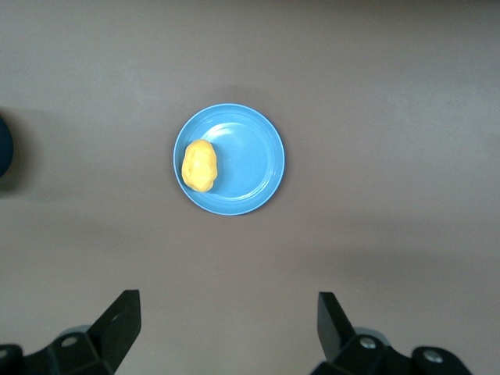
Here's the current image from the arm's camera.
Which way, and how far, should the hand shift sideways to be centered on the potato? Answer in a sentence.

The horizontal offset in the image from the tool tip to the potato is 2.9 inches left.

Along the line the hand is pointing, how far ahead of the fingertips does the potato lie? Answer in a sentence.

To be level with the potato, the gripper must still advance 13.9 inches.

